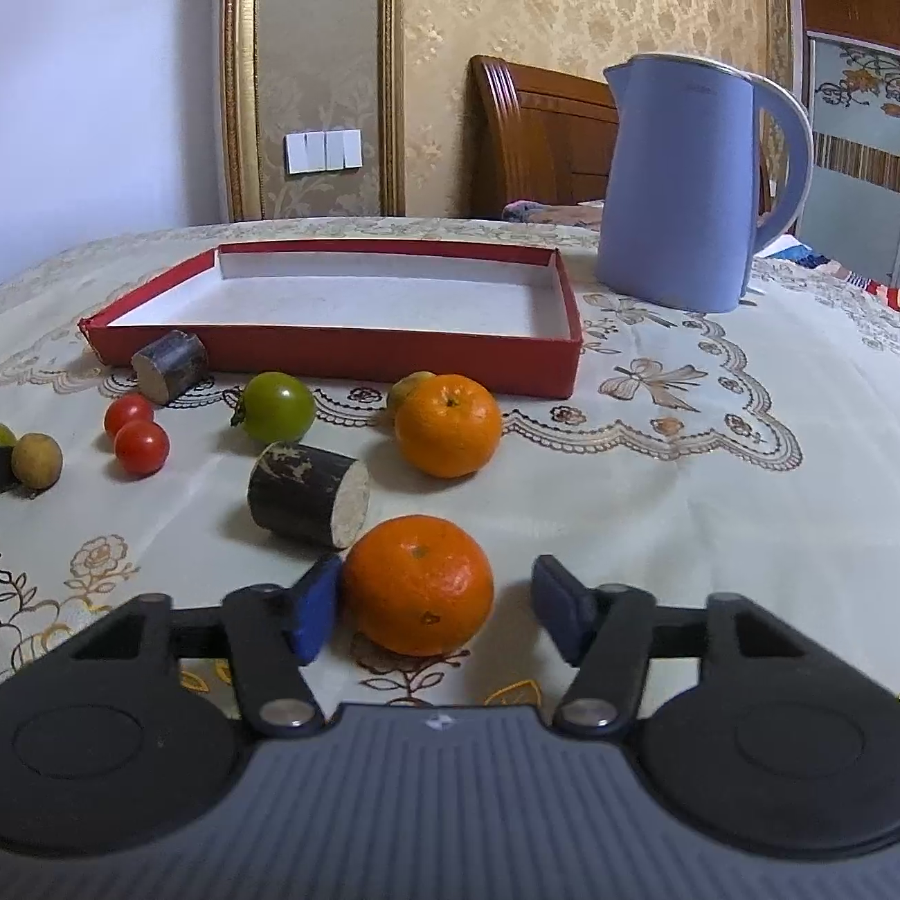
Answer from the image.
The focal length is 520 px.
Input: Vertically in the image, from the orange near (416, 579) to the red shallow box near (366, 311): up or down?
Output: up
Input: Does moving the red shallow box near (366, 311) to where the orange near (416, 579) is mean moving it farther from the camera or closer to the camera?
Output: closer
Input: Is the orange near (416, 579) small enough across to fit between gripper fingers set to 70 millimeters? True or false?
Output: true
